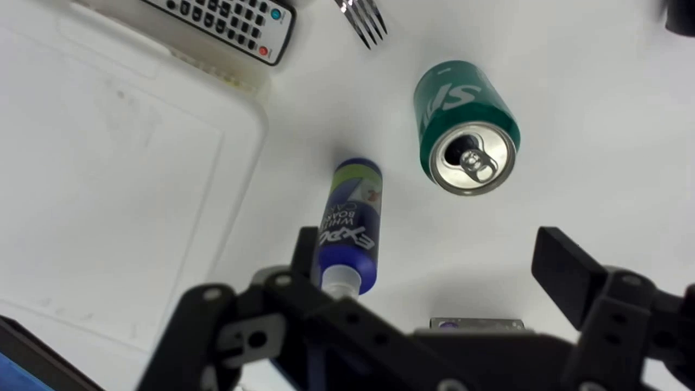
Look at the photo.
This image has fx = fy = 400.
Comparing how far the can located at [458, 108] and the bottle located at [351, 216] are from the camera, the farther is the bottle.
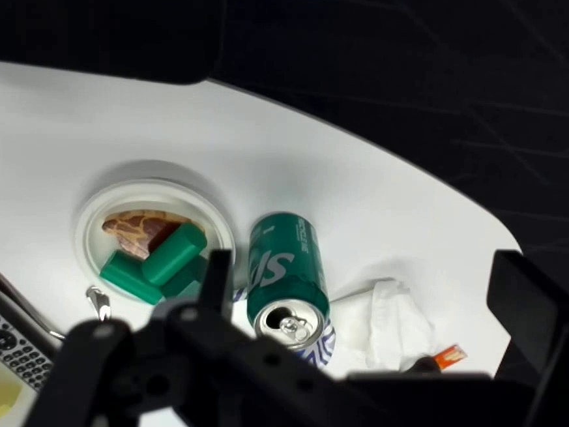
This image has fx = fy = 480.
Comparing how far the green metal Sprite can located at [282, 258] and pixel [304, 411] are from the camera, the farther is the green metal Sprite can located at [282, 258].
